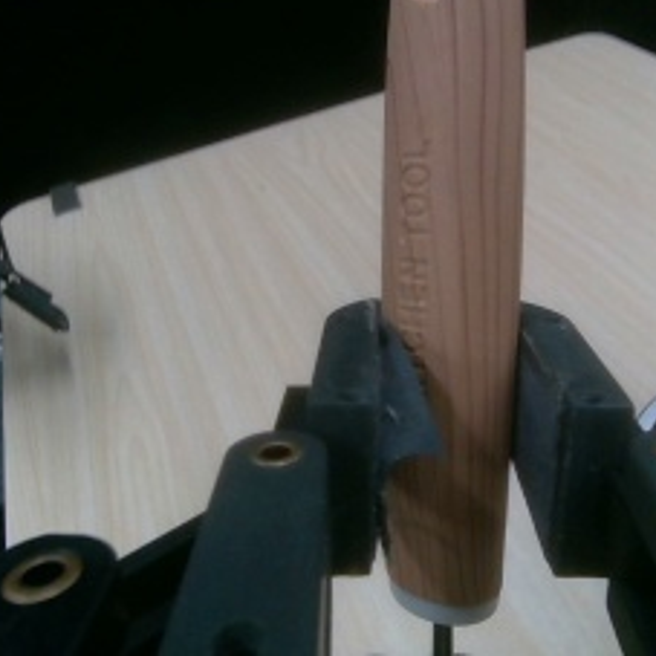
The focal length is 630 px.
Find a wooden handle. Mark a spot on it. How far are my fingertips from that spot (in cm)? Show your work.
Where the fingertips would meet: pixel (433, 345), depth ~ 11.2 cm
Wooden handle: pixel (452, 235), depth ~ 8.7 cm
Ahead = object depth - fingertip depth = 8.7 - 11.2 = -2.5 cm
Right of the fingertips ~ 0.1 cm
Down from the fingertips ~ -1.7 cm
Total distance = sqrt(ahead**2 + right**2 + down**2) = sqrt((-2.5)**2 + 0.1**2 + (-1.7)**2) = 3.0 cm
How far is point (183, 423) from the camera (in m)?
0.329
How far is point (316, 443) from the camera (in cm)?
7.2
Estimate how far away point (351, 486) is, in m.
0.077
